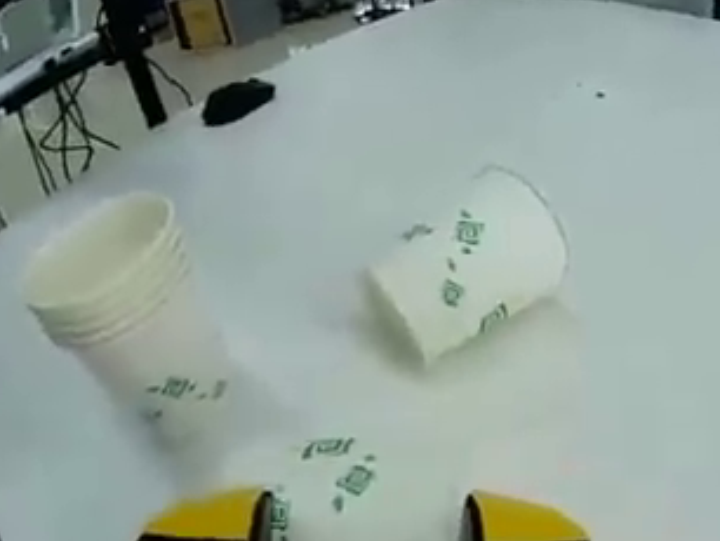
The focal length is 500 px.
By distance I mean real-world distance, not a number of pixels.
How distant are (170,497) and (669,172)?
39.3cm

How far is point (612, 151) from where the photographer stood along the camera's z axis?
36.0cm

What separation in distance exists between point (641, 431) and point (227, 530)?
6.91 inches

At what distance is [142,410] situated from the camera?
0.660 ft

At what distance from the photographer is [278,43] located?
14.222 feet

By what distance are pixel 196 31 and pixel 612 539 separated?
17.990 ft

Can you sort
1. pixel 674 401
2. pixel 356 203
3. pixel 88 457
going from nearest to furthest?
1. pixel 674 401
2. pixel 88 457
3. pixel 356 203

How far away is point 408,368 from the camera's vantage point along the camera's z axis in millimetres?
237

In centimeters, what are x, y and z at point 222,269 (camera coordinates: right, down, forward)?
(-9.4, 0.0, 32.9)

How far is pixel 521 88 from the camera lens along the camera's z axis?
0.494 meters

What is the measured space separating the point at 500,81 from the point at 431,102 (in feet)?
0.311

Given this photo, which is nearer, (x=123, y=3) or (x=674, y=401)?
(x=674, y=401)

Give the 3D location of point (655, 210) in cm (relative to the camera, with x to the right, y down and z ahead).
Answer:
(20.1, -4.0, 29.3)

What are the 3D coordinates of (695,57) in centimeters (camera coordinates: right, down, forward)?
(47.3, -29.9, 53.4)

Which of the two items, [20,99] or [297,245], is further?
[20,99]

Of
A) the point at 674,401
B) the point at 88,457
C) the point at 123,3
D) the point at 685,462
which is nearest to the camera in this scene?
the point at 685,462

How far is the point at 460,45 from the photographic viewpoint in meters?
0.662

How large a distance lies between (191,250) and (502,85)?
37.5 centimetres

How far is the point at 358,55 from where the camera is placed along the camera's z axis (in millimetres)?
699

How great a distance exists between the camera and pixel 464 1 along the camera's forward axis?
0.967 m

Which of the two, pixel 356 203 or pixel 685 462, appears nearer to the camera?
pixel 685 462

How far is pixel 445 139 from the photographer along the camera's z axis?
0.422m

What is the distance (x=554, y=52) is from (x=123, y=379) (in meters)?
0.640
